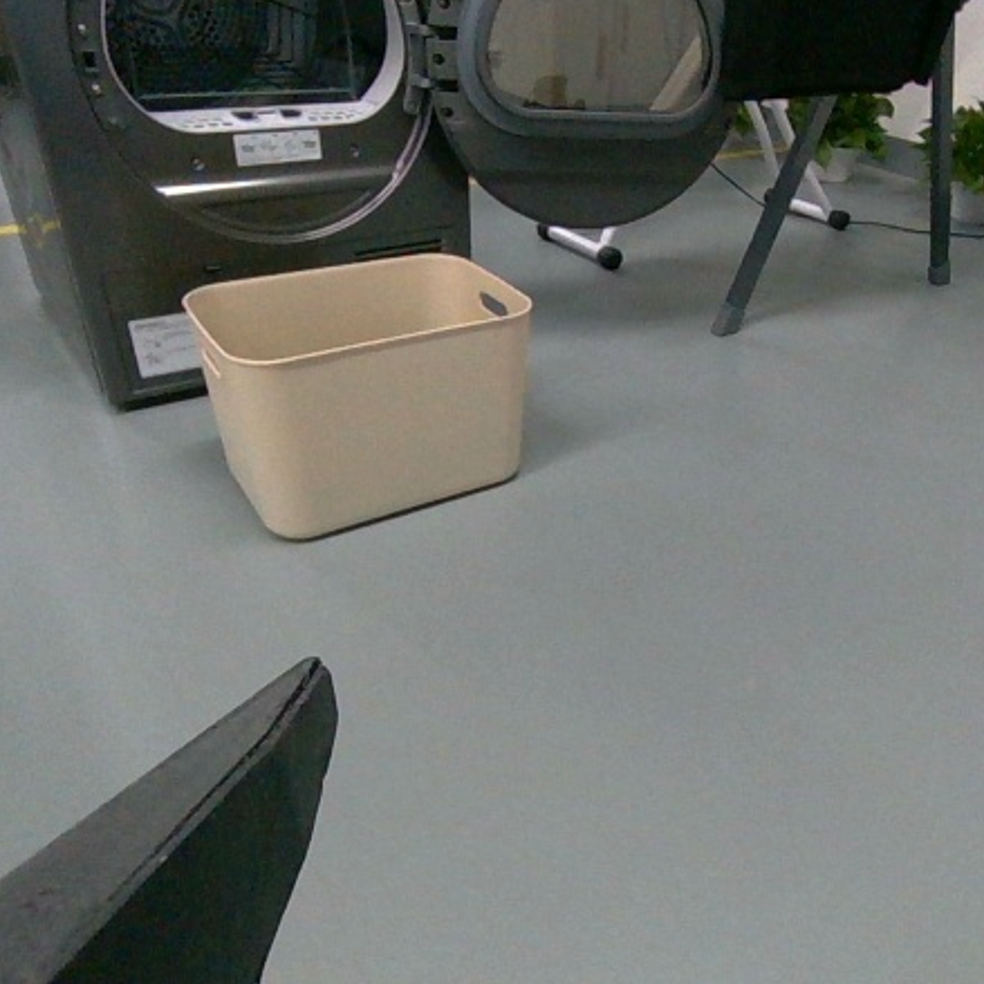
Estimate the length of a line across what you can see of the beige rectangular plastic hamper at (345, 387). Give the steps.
Actual span ≈ 37.1 cm
Endpoints: (218, 423), (528, 338)
Apparent span = √((528 − 218)² + (423 − 338)²) = 321 px
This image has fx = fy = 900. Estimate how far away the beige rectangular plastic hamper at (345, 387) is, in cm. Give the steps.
Depth = focal length × actual span / apparent span = 900 × 37.1 / 321 = 104.0 cm
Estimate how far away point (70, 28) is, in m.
1.031
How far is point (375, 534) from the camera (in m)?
1.095
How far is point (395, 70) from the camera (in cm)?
126.0
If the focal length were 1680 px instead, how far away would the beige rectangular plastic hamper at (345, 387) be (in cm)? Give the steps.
Depth = focal length × actual span / apparent span = 1680 × 37.1 / 321 = 194.2 cm
